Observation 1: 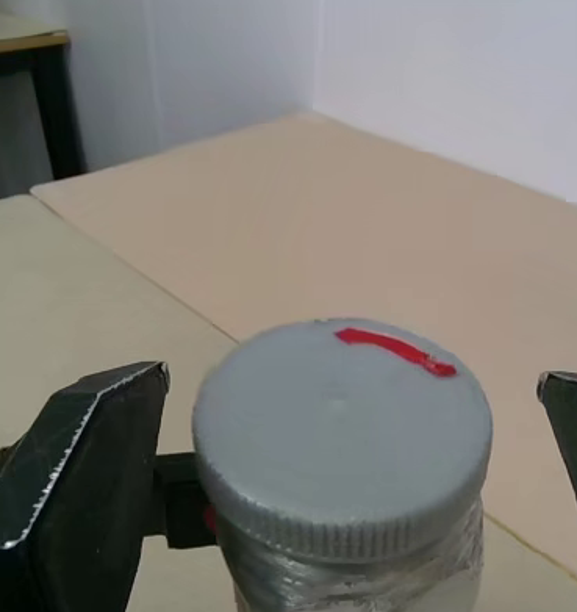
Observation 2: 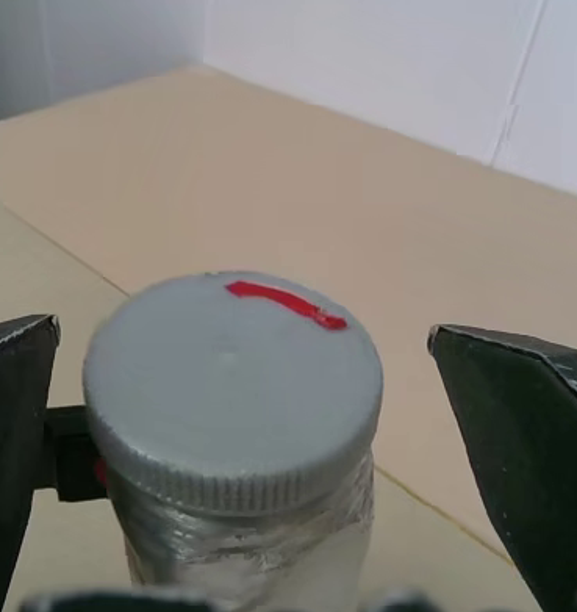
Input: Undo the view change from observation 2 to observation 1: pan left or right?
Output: right
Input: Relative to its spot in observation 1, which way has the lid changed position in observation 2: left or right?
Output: left
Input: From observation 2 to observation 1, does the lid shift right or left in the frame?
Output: right
